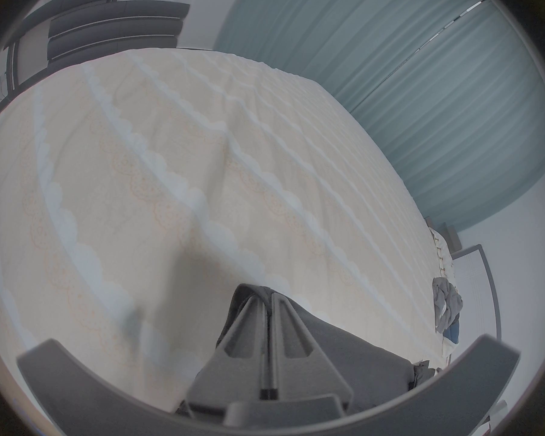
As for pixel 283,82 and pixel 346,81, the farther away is pixel 346,81.
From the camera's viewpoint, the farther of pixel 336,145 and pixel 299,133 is pixel 336,145.
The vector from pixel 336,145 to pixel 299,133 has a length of 5.0 inches.
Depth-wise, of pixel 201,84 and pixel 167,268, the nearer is pixel 167,268.
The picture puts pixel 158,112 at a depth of 4.6 inches.
